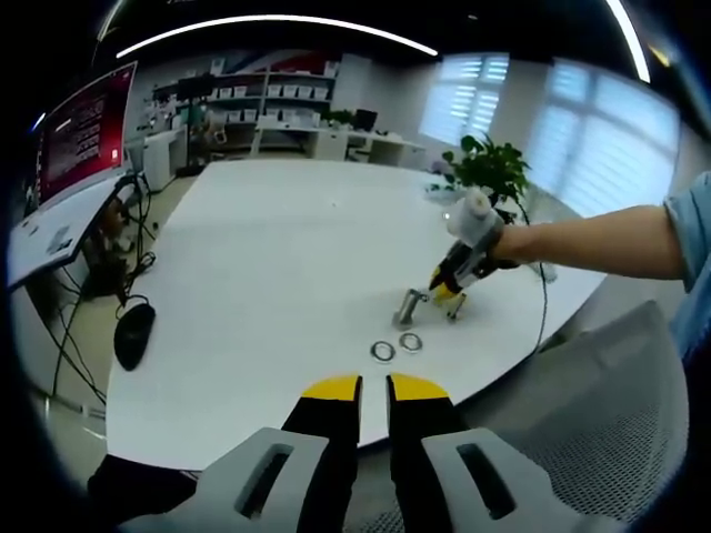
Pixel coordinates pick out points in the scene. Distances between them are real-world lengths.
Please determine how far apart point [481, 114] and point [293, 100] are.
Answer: About 3.91 m
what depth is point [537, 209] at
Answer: About 1.00 m
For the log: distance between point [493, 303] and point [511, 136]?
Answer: About 3.04 m
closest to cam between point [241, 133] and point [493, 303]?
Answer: Point [493, 303]
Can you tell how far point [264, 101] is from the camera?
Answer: About 3.81 m
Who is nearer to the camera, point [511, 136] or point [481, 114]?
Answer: Point [511, 136]
